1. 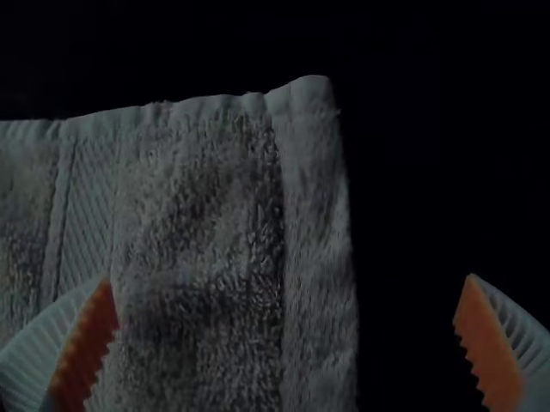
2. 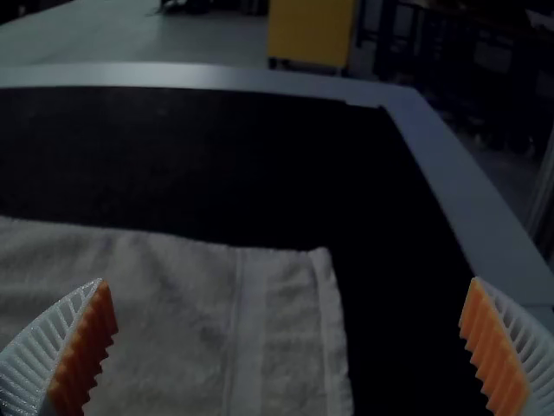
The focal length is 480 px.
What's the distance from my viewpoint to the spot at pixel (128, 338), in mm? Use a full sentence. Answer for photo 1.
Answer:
From where the picture was taken, the spot at pixel (128, 338) is about 114 mm away.
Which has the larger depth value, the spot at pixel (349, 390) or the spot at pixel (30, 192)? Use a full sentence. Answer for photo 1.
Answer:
As for the spot at pixel (349, 390) and the spot at pixel (30, 192), the farther away is the spot at pixel (30, 192).
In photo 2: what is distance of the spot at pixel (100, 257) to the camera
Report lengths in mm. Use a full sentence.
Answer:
The distance from the camera to the spot at pixel (100, 257) is 404 mm.
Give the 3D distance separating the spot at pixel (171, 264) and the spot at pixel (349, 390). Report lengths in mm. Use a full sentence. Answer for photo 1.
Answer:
The distance from the spot at pixel (171, 264) to the spot at pixel (349, 390) is 54 mm.
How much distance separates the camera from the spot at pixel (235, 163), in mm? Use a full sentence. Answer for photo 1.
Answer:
Looking through the camera, the spot at pixel (235, 163) is about 124 mm away.
